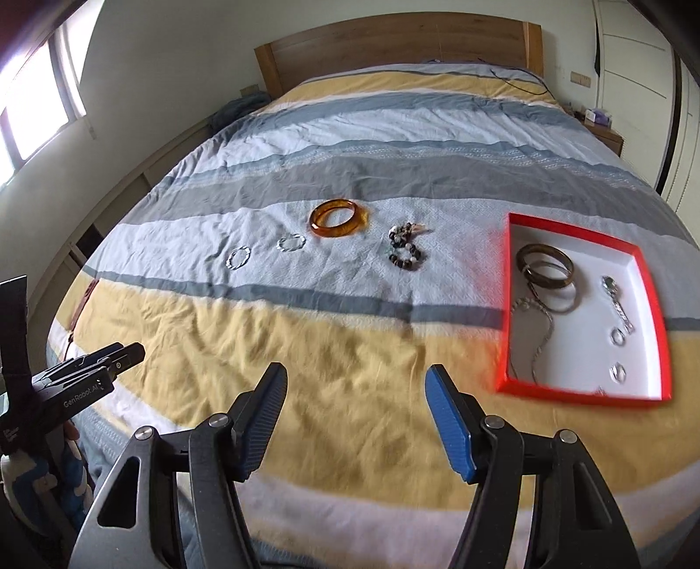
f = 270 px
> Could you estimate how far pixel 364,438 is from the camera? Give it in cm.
19.4 cm
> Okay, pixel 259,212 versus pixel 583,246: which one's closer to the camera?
pixel 583,246
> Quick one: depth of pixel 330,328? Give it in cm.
26.7 cm
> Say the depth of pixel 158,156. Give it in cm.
117.1 cm
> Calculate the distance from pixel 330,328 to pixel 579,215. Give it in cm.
39.1 cm
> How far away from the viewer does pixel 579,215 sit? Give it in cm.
28.6 cm
